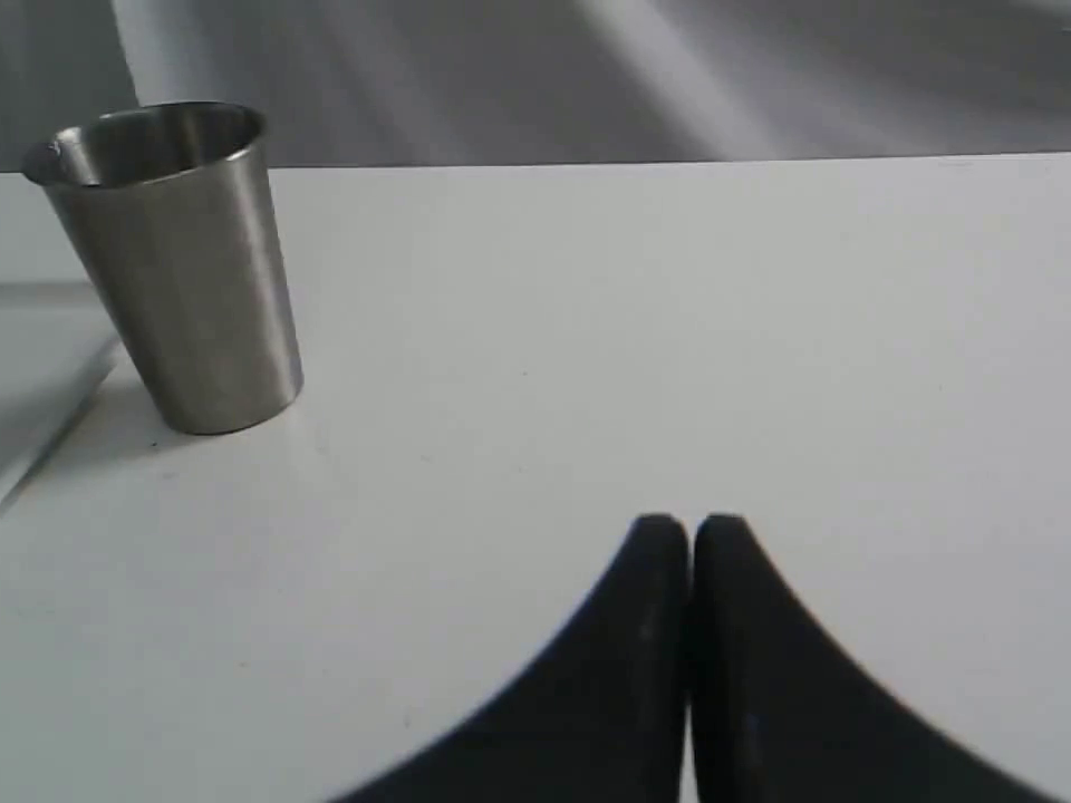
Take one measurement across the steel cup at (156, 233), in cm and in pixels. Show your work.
Actual size: about 13.9 cm
Opposite edges: (138, 109), (185, 432)
Apparent size = sqrt((185 - 138)^2 + (432 - 109)^2) = 326 px
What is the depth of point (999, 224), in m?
0.607
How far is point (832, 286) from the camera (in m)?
0.543
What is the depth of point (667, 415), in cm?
44.2
